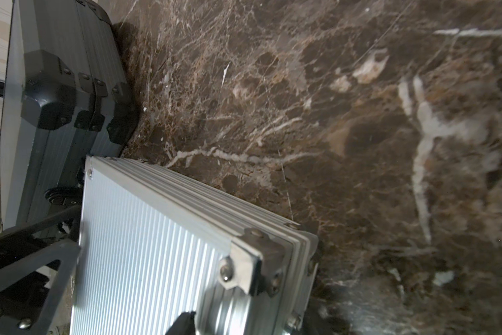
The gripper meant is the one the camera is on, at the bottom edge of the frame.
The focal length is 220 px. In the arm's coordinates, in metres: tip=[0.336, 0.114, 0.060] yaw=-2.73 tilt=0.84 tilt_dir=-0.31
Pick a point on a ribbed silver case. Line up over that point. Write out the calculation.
Ribbed silver case: pixel (161, 225)
Where the gripper would land: (248, 323)
Gap right in the image: about -0.046 m
Gap up in the image: about 0.037 m
Image right, in the arm's axes = (cos(yaw), sin(yaw)) = (cos(-2.73), sin(-2.73)) = (-0.916, -0.400)
Image up, in the arm's axes = (-sin(yaw), cos(yaw)) = (0.400, -0.916)
Move = gap right * image right + gap up * image up = -0.046 * (-0.916, -0.400) + 0.037 * (0.400, -0.916) = (0.057, -0.015) m
Target = tip + move = (0.336, 0.114) + (0.057, -0.015) = (0.393, 0.099) m
Distance to move = sqrt(0.057^2 + (-0.015)^2) = 0.059 m
Already lined up (within 0.02 m)? 0.059 >= 0.02, so no
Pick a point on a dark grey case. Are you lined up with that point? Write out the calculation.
Dark grey case: pixel (69, 106)
Where the gripper would land: (248, 323)
Gap right in the image: about -0.206 m
Gap up in the image: about 0.137 m
Image right, in the arm's axes = (cos(yaw), sin(yaw)) = (cos(-2.73), sin(-2.73)) = (-0.916, -0.400)
Image up, in the arm's axes = (-sin(yaw), cos(yaw)) = (0.400, -0.916)
Move = gap right * image right + gap up * image up = -0.206 * (-0.916, -0.400) + 0.137 * (0.400, -0.916) = (0.243, -0.043) m
Target = tip + move = (0.336, 0.114) + (0.243, -0.043) = (0.579, 0.071) m
Distance to move = sqrt(0.243^2 + (-0.043)^2) = 0.247 m
Lined up (within 0.02 m)? 0.247 >= 0.02, so no
